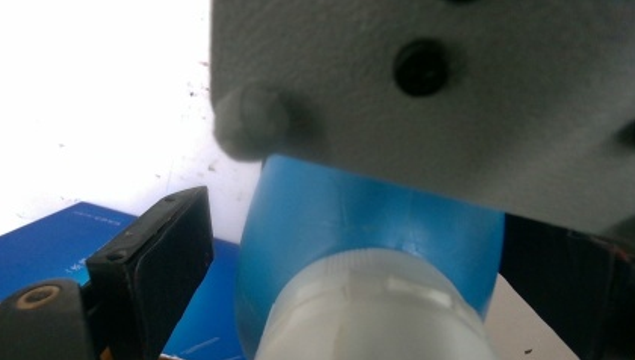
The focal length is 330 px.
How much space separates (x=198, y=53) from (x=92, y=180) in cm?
17.8

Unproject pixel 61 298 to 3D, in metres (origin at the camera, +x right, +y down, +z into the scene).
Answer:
(-0.053, 0.025, 0.067)

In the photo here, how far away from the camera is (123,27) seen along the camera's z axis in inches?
12.08

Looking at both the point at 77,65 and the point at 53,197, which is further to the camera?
the point at 53,197

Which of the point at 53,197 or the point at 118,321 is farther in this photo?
the point at 53,197

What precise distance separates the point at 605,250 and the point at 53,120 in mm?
427

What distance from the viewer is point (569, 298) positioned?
8.3 centimetres

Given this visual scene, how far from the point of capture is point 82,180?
34.8cm

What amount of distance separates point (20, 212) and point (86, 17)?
0.737 ft

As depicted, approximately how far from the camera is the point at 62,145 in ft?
1.11

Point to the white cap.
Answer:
[375, 316]

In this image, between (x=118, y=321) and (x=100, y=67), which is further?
(x=100, y=67)

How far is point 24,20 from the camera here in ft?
1.00

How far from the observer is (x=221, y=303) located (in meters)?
0.27

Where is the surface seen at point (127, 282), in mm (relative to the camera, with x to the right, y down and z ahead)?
(-42, 23, 72)

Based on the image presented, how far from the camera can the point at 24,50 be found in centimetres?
31.3

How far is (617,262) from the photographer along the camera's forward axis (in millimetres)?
71
